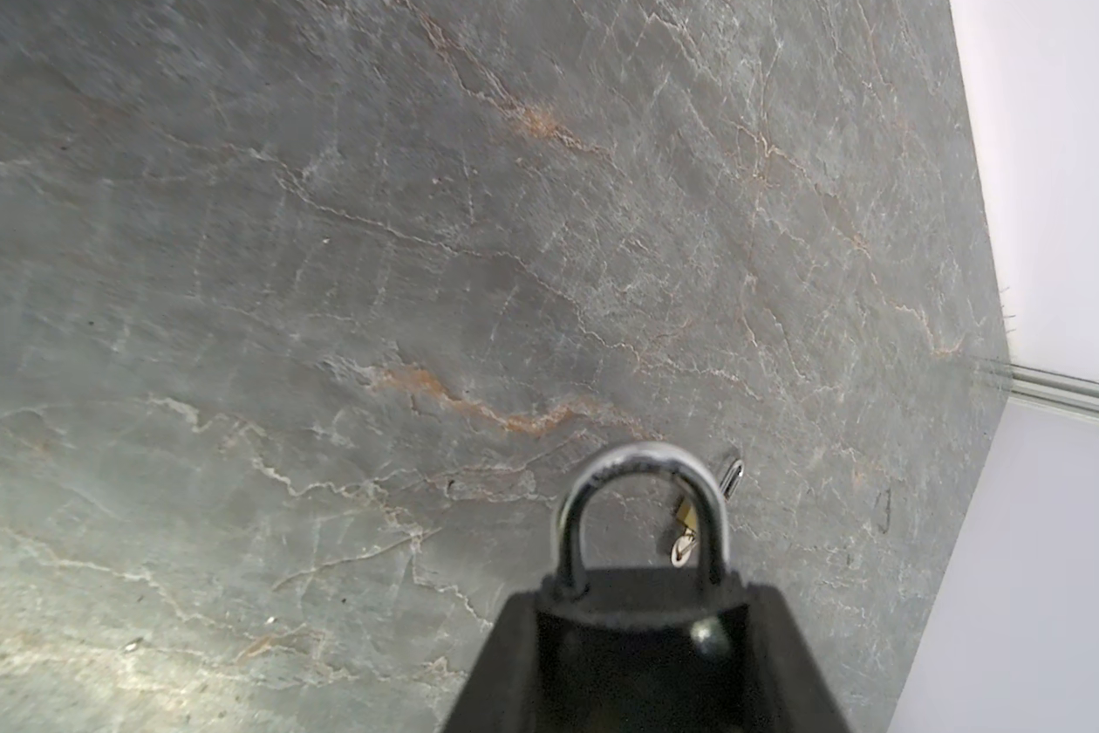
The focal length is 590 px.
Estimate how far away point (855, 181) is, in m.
0.40
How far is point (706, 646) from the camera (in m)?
0.08
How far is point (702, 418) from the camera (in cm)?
32.0
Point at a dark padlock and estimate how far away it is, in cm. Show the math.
Pixel: (639, 630)
Endpoints: (537, 615), (746, 615)
Size in pixels = 746 - 537 = 209 px
Physical size ≈ 3.0 cm
Distance = focal length * physical size / size in pixels = 590 * 3.0 / 209 = 8.5 cm
